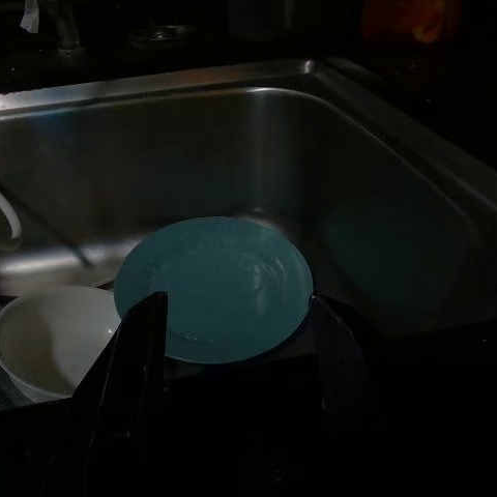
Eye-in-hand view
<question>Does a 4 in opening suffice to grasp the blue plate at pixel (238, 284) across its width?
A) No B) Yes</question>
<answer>A)</answer>
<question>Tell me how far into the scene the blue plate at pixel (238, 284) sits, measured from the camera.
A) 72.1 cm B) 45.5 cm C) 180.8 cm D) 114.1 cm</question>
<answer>B)</answer>
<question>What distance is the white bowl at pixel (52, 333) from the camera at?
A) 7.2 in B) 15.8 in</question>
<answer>B)</answer>
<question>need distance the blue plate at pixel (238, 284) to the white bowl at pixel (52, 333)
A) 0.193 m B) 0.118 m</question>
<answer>A)</answer>
